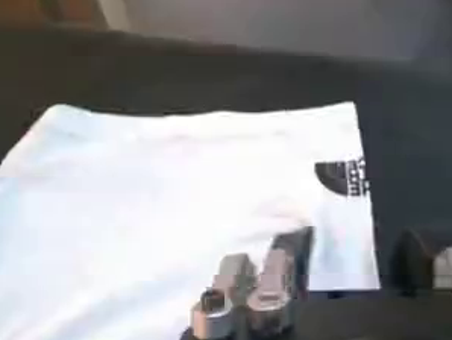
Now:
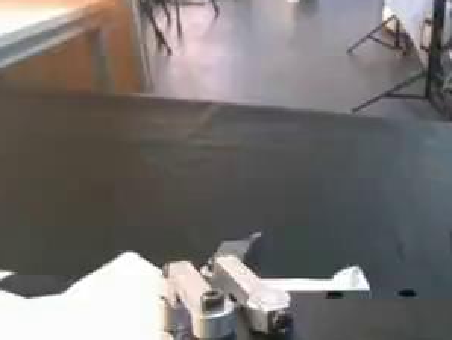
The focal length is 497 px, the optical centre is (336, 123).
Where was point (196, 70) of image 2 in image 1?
out of view
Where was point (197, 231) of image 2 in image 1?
out of view
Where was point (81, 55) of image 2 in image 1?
out of view
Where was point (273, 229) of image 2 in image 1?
out of view
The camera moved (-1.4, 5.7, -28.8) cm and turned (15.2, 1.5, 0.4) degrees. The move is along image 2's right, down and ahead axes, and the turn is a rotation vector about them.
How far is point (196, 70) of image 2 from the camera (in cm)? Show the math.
Same point in image 1: out of view, so can't triangulate
Estimated depth: about 317.3 cm
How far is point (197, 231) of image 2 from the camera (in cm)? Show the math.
Same point in image 1: out of view, so can't triangulate
Estimated depth: about 40.7 cm
